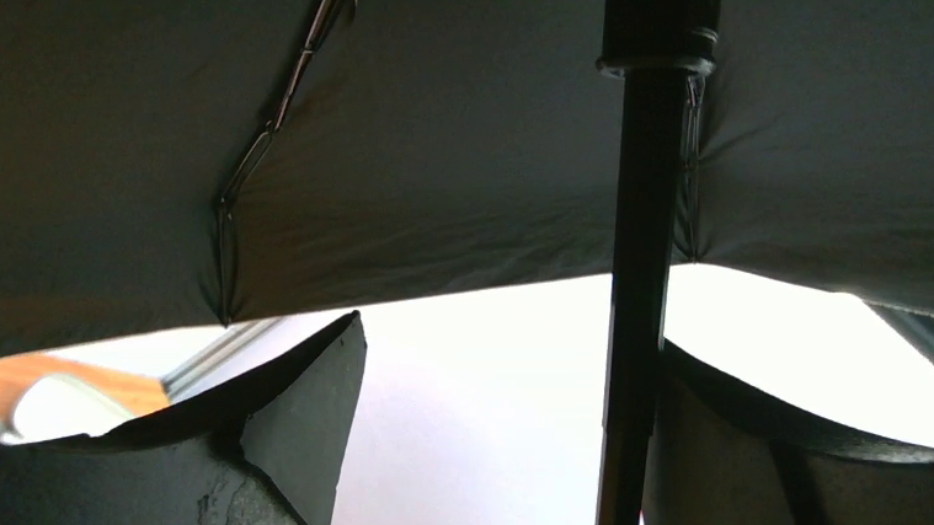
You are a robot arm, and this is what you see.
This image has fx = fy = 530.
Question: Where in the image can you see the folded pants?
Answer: Not found.

Question: At which pixel can you see the shaft, and how far away, in millimeters?
Answer: 635,274, 102 mm

